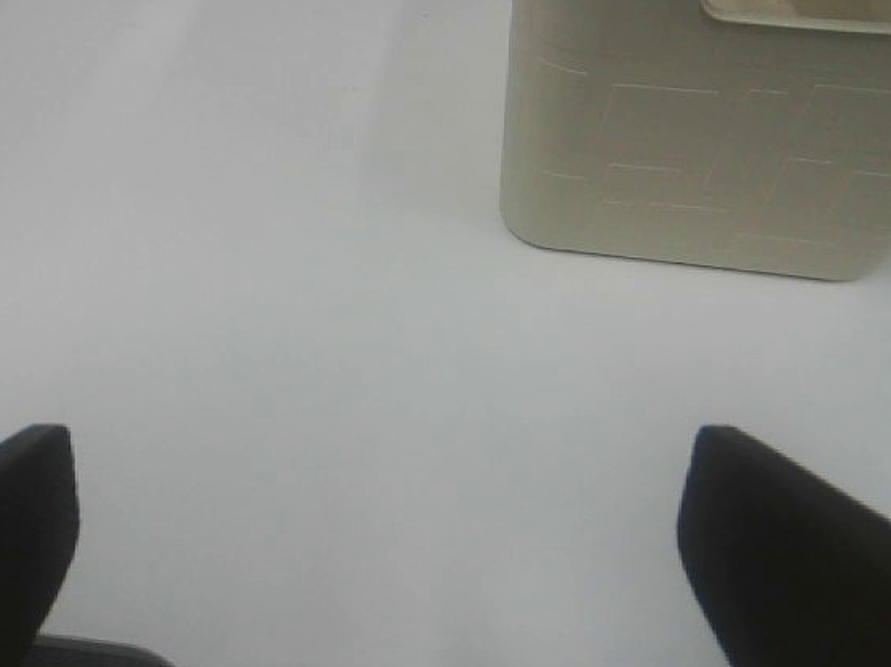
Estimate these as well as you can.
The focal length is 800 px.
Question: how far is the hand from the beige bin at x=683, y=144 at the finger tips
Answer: 0.317 metres

